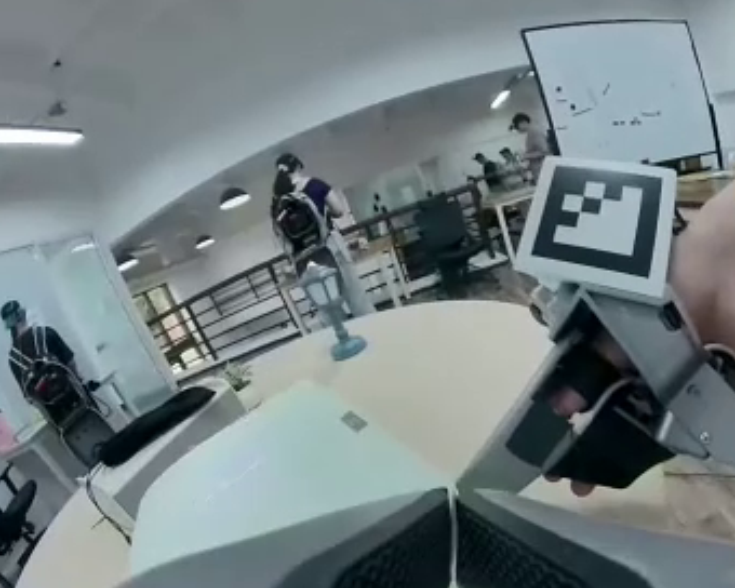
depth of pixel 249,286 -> 14.8 ft
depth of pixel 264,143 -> 11.7 ft
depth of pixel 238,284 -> 14.9 ft
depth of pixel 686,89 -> 3.9 ft
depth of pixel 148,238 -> 15.5 ft
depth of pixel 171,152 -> 12.0 ft
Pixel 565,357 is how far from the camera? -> 0.4 ft
